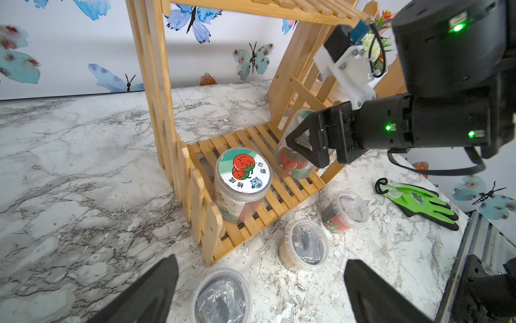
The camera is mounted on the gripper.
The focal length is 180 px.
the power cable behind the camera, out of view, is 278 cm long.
Query: Taking depth into account, what's the distance between the standing jar located at <243, 171> and the item located at <293, 166>?
Result: about 9.8 cm
Query: Set the gripper width for the standing jar located at <243, 171>: how wide is it?
Result: about 7.7 cm
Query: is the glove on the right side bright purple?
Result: no, the glove is green and black.
Query: How long is the standing jar located at <243, 171> please?
Result: about 11.1 cm
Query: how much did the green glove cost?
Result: can't tell from the photo
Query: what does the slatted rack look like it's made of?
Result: it looks like it's made of light-coloured wood.
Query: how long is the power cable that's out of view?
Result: 278 cm
Query: Between the item located at <293, 166> and the standing jar located at <243, 171>, what's closest to the camera?
Result: the standing jar
